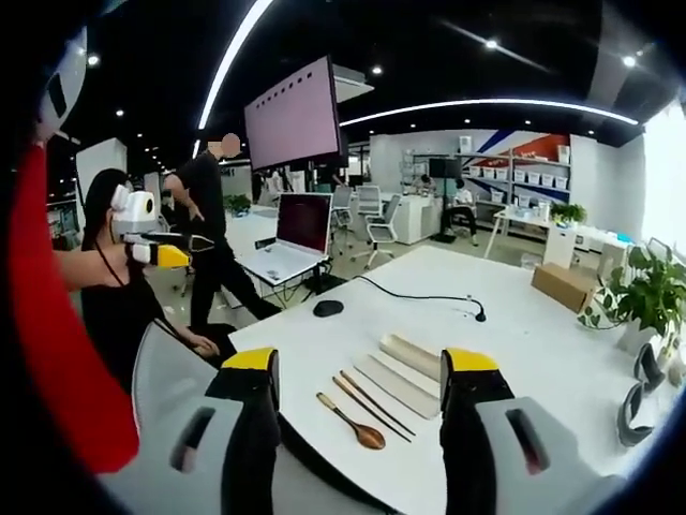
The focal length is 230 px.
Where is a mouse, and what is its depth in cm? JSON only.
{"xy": [329, 308], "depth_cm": 72.5}
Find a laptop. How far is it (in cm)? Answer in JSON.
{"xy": [287, 245], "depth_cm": 102.2}
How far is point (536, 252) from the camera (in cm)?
318.7
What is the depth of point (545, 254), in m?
2.194
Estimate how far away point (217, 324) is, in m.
0.905
